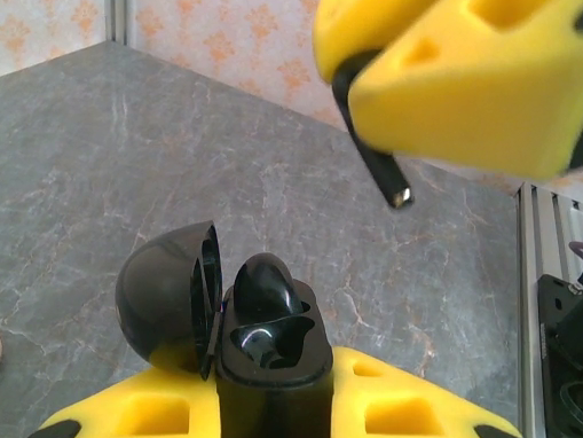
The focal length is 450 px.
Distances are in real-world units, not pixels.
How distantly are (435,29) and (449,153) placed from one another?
0.02m

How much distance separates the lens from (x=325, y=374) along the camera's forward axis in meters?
0.07

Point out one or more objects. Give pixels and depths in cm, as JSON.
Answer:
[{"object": "counter", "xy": [47, 184], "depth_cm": 45.1}, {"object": "black bud", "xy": [265, 280], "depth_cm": 9.1}, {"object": "black charging case", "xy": [269, 378], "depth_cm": 6.9}]

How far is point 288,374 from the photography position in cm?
7.0

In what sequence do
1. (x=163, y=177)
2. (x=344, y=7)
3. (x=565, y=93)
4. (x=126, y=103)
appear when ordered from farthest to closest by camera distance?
(x=126, y=103)
(x=163, y=177)
(x=344, y=7)
(x=565, y=93)

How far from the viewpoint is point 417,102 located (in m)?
0.08

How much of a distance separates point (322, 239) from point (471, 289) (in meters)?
0.16

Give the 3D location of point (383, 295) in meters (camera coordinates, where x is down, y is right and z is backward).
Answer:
(0.073, 0.088, -0.441)

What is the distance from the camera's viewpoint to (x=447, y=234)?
540 mm

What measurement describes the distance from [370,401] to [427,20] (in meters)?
0.06

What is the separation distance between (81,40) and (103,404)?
81.6cm

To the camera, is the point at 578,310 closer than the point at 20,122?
Yes

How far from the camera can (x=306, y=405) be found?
6.9cm

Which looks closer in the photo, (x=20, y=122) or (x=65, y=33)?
(x=20, y=122)

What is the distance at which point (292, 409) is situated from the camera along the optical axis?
0.07 m

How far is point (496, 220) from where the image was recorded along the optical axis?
588 millimetres

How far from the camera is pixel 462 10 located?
0.232ft

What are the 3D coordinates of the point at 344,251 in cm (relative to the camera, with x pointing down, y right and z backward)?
(3.4, 5.5, -47.6)
